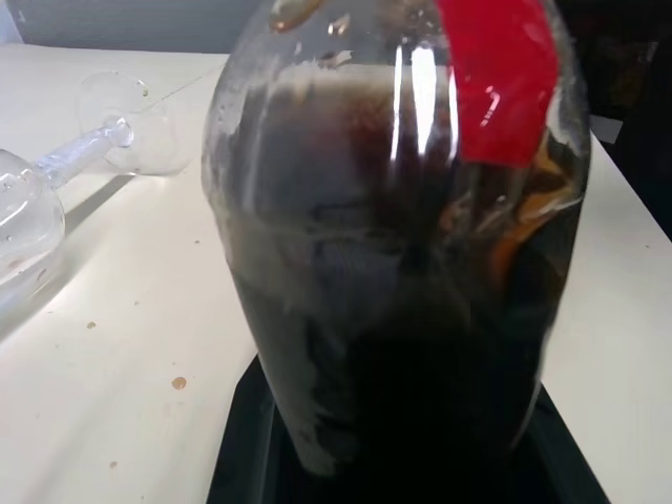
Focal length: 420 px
[INFO] the spot at pixel (40,470) depth value: 5in
[INFO] sensor-to-spot at pixel (48,480) distance: 5in
[INFO] nearer item, the spot at pixel (621,245) vs the spot at pixel (584,300): the spot at pixel (584,300)
[INFO] line length the spot at pixel (584,300) to the spot at pixel (120,227): 10in
